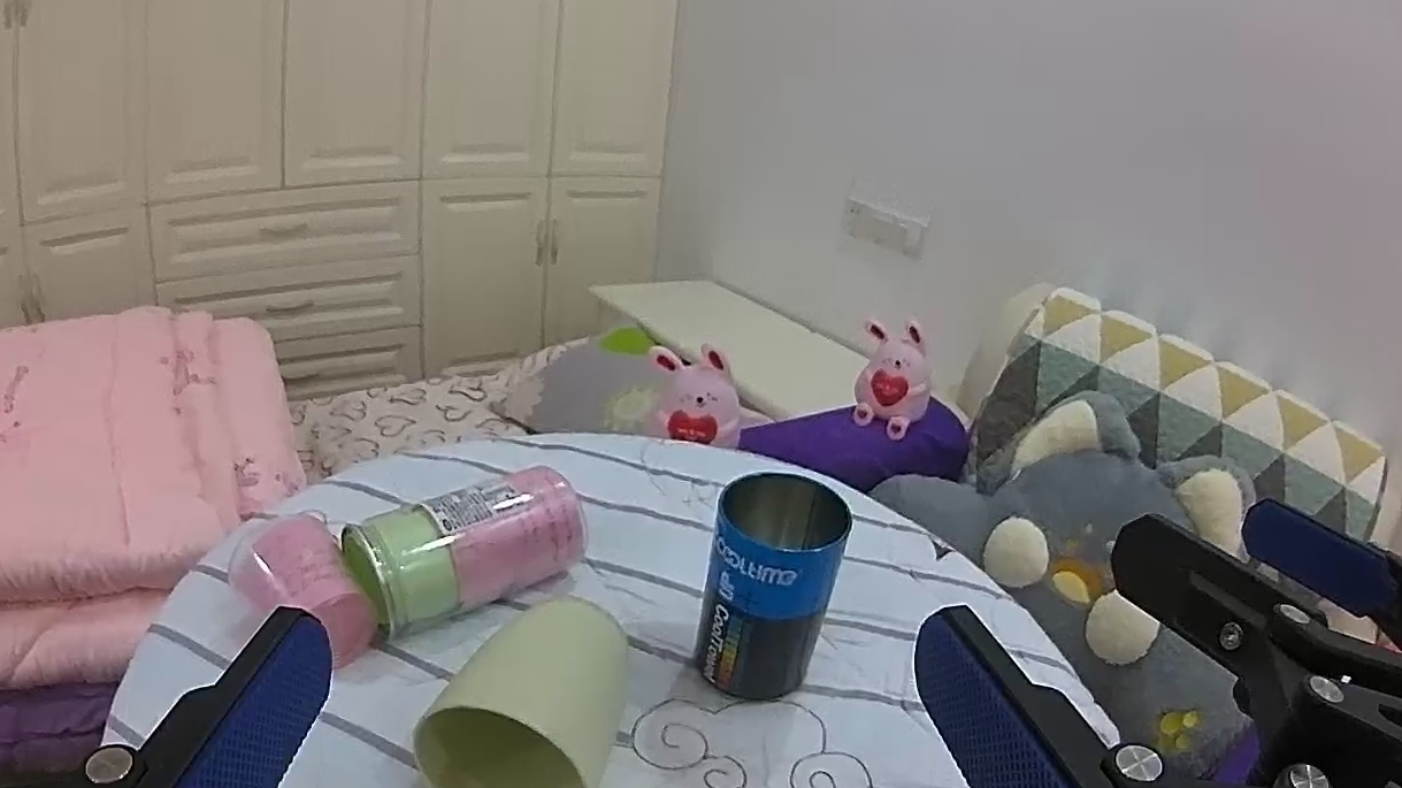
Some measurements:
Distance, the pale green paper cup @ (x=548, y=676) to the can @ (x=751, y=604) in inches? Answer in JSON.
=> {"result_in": 4.1}
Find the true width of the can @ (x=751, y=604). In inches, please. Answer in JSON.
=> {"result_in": 2.4}
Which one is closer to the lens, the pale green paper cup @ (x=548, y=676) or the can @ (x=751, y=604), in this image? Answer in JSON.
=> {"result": "pale green paper cup"}
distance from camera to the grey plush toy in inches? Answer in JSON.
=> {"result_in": 31.3}
